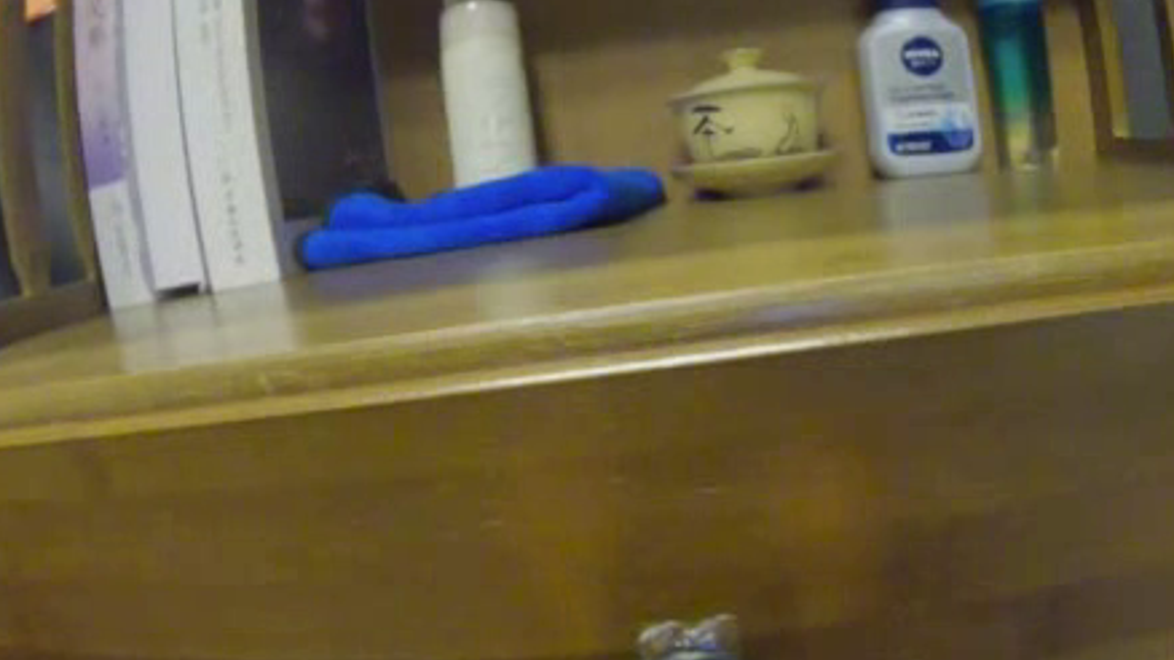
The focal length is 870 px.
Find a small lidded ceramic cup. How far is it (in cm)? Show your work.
Location: (749, 119)
Endpoints: (674, 125), (821, 119)
Span in pixels = √((821 − 674)² + (125 − 119)²) = 147 px
True span ≈ 7.0 cm
Distance from the camera = focal length × true span ÷ span in pixels = 870 × 7.0 ÷ 147 = 41.4 cm
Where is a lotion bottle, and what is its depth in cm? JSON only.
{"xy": [918, 73], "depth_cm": 41.9}
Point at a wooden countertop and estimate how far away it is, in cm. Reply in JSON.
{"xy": [1124, 256], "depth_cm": 13.0}
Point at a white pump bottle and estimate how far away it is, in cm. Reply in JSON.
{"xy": [483, 55], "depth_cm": 40.7}
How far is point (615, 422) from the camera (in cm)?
12.8
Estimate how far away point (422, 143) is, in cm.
45.6
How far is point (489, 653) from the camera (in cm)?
13.7
